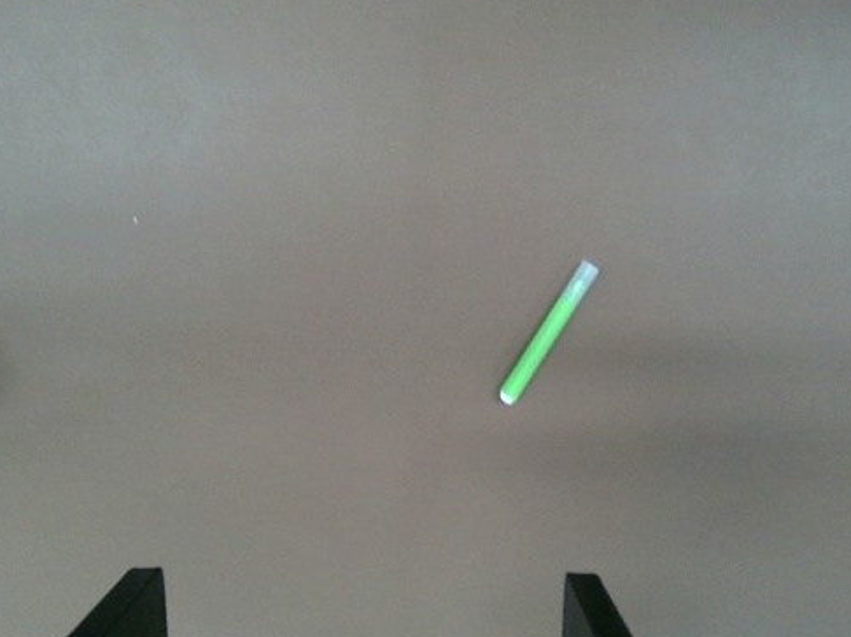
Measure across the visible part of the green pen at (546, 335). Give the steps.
Physical size: about 13.1 cm
Edge pixels: (504, 401), (592, 265)
Apparent size = sqrt((592 - 504)^2 + (401 - 265)^2) = 162 px
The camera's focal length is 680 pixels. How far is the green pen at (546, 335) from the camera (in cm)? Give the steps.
Depth = focal length * physical size / apparent size = 680 * 13.1 / 162 = 55.0 cm
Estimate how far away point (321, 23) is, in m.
0.51
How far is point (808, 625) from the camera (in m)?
0.62
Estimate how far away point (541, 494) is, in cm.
59.2
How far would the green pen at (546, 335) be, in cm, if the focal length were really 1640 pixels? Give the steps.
Depth = focal length * physical size / apparent size = 1640 * 13.1 / 162 = 132.6 cm
